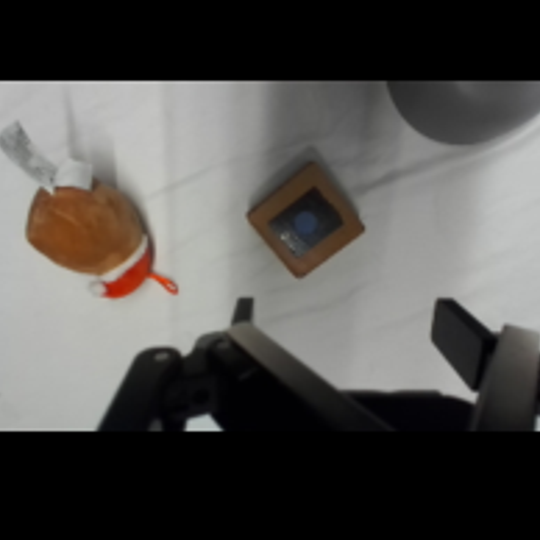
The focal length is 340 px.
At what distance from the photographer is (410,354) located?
41.5cm

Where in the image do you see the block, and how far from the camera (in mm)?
(307, 218), 336 mm

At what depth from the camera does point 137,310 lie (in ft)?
1.340

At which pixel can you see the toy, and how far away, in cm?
(90, 229), 30.1 cm

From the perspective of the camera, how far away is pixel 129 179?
36.4 centimetres

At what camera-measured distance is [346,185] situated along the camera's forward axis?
1.177 feet

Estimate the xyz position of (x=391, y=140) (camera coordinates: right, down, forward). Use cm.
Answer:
(12.6, -13.5, 34.5)

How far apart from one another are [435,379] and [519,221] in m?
0.213

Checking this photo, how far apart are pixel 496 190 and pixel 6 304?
576 millimetres

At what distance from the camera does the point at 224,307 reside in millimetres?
404

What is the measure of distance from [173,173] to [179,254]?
0.294 feet

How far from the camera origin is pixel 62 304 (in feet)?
1.342

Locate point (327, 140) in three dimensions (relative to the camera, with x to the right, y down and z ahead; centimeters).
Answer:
(6.0, -13.6, 34.7)

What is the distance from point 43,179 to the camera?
287mm

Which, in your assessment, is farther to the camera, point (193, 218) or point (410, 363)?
point (410, 363)

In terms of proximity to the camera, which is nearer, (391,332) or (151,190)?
(151,190)

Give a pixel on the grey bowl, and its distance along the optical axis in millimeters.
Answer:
(480, 109), 292 millimeters

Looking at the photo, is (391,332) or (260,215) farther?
(391,332)

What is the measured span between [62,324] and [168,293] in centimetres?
13.8

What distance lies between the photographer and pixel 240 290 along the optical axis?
15.63 inches
